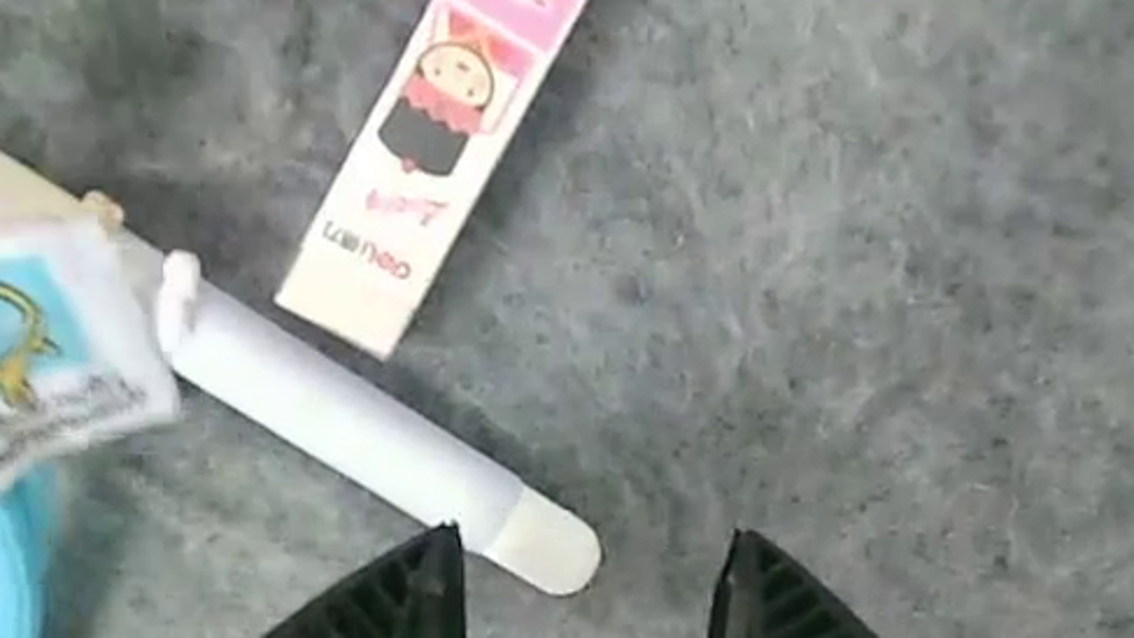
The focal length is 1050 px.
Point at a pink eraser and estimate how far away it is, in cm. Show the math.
Position in the image: (506, 3)
Opposite edges: (392, 79), (508, 143)
Span in pixels = √((508 - 392)² + (143 - 79)²) = 132 px
Physical span ≈ 1.6 cm
Depth = focal length × physical span / span in pixels = 1050 × 1.6 / 132 = 12.7 cm
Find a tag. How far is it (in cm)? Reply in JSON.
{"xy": [10, 345], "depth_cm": 12.6}
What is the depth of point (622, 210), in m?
0.148
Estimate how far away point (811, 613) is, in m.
0.115
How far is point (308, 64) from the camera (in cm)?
14.2
